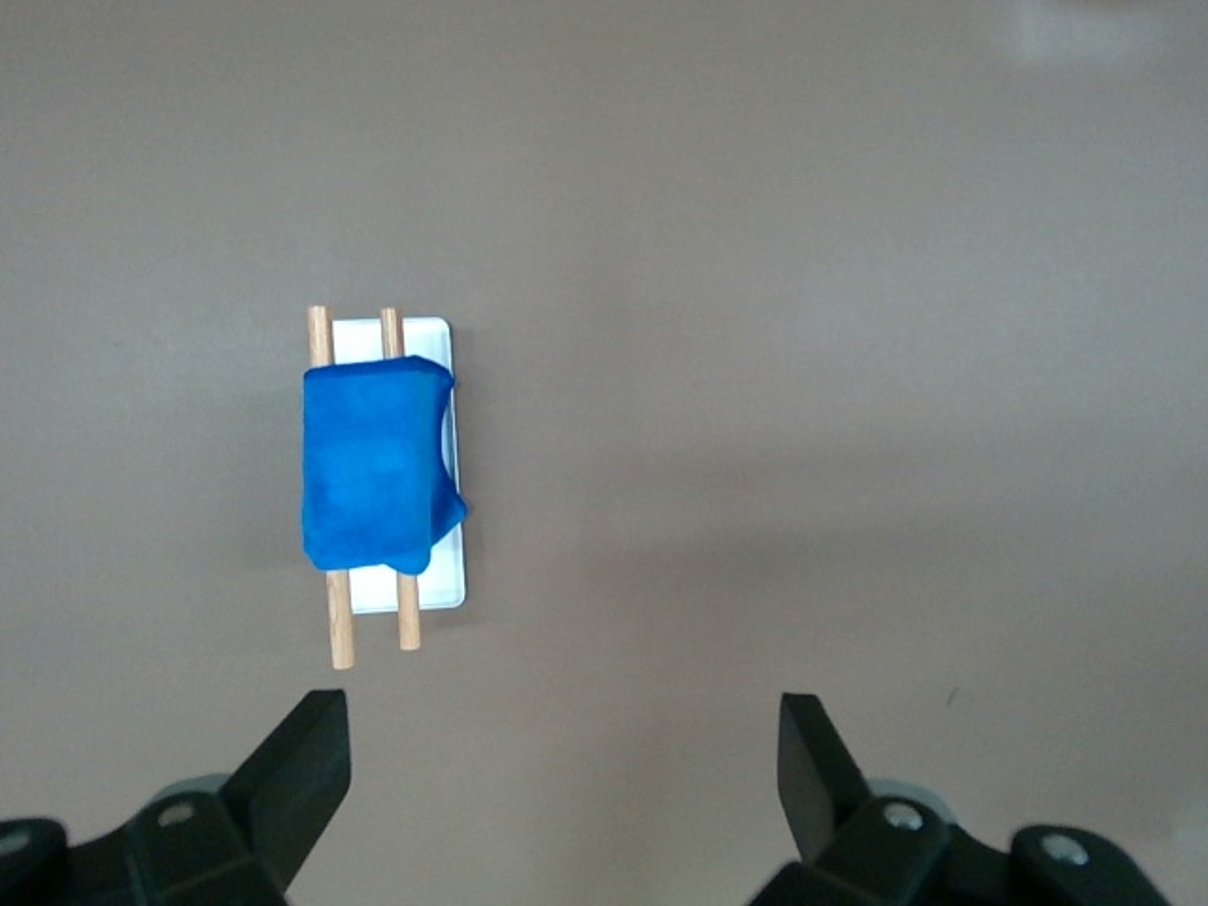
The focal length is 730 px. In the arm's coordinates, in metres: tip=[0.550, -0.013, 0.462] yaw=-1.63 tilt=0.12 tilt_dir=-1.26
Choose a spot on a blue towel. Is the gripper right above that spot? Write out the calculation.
Blue towel: pixel (380, 495)
Spot straight below the gripper: (536, 511)
Error right in the image ~ -0.105 m
Error up in the image ~ 0.028 m
Image right, in the arm's axes = (cos(yaw), sin(yaw)) = (cos(-1.63), sin(-1.63)) = (-0.059, -0.998)
Image up, in the arm's axes = (-sin(yaw), cos(yaw)) = (0.998, -0.059)
Move = error right * image right + error up * image up = -0.105 * (-0.059, -0.998) + 0.028 * (0.998, -0.059) = (0.034, 0.103) m
Goal = tip + move = (0.550, -0.013) + (0.034, 0.103) = (0.584, 0.090) m
Length of the move = sqrt(0.034**2 + 0.103**2) = 0.108 m
Lined up (within 0.02 m)? 0.108 >= 0.02, so no
